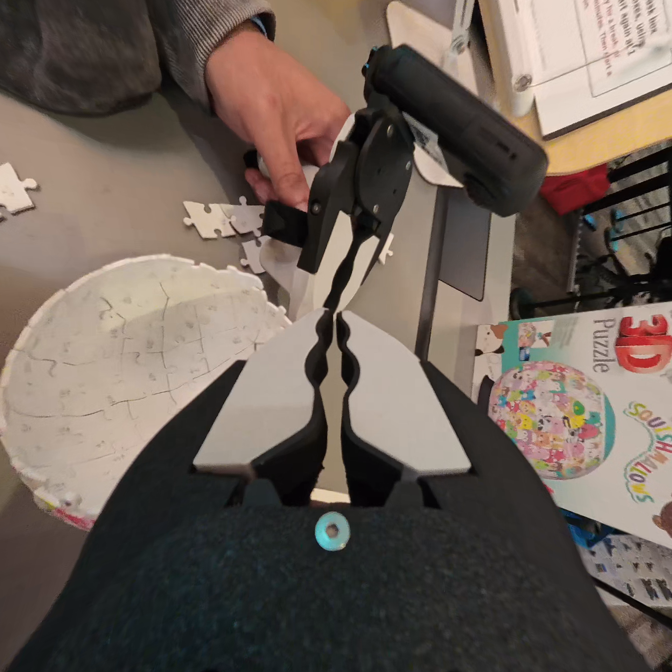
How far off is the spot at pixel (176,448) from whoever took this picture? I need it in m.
0.066 m
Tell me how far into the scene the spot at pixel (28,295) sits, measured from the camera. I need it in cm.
16.8 cm
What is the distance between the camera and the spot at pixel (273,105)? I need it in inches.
6.5 in
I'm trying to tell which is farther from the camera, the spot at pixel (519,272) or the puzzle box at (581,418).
the spot at pixel (519,272)
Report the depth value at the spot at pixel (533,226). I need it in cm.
190.0 cm
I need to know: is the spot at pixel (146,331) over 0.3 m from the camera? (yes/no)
no
